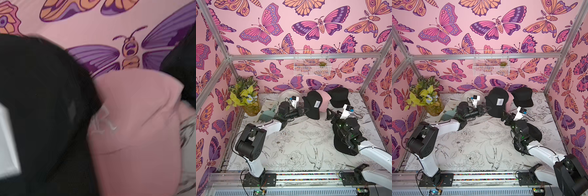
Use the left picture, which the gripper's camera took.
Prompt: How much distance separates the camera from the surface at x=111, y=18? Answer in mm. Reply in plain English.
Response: From where the picture was taken, the surface at x=111, y=18 is about 473 mm away.

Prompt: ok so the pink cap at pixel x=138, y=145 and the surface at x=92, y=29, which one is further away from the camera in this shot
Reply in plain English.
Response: Out of the pink cap at pixel x=138, y=145 and the surface at x=92, y=29, the one further from the camera is the surface at x=92, y=29.

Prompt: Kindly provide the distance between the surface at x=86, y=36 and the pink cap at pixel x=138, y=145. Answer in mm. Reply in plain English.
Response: The direct distance between the surface at x=86, y=36 and the pink cap at pixel x=138, y=145 works out to 243 mm.

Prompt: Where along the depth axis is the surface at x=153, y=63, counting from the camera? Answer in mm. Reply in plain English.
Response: In camera coordinates, the surface at x=153, y=63 has a depth of 523 mm.

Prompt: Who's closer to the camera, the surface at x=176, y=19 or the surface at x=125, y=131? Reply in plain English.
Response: In the comparison between the surface at x=176, y=19 and the surface at x=125, y=131, the closer to the camera is the surface at x=125, y=131.

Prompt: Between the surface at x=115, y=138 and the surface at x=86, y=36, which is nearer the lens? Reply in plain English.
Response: Out of the surface at x=86, y=36 and the surface at x=115, y=138, closest to the camera is the surface at x=115, y=138.

